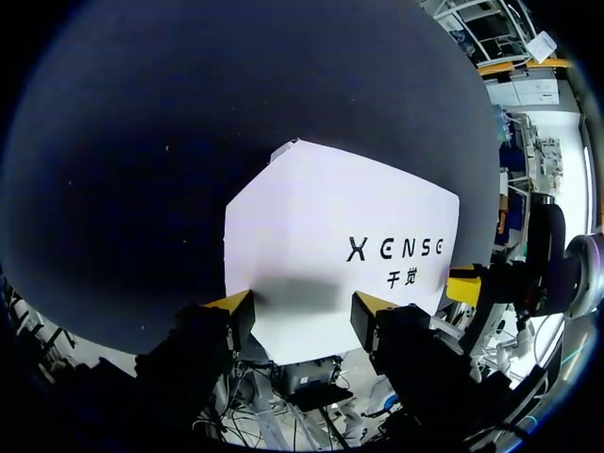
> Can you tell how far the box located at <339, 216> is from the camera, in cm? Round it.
Estimated at 11 cm.
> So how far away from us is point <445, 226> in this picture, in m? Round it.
0.15 m or so.
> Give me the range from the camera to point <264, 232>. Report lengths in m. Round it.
Roughly 0.10 m.
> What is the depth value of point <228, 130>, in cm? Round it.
Somewhere near 12 cm.
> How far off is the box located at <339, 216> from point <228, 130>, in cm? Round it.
approx 9 cm
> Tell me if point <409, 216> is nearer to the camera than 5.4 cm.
nope
